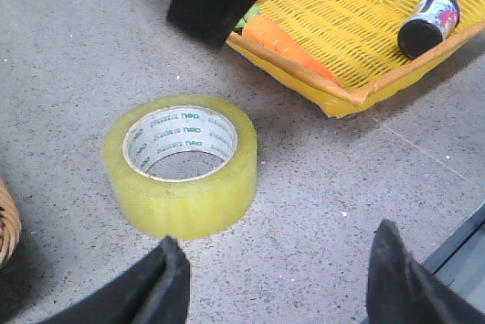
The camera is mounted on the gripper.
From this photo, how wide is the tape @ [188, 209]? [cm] Around 10.3 centimetres across.
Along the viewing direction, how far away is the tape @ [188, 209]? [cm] About 30.4 centimetres.
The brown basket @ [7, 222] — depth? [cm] I'd estimate 25.3 centimetres.
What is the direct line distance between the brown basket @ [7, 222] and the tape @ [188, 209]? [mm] Approximately 103 millimetres.
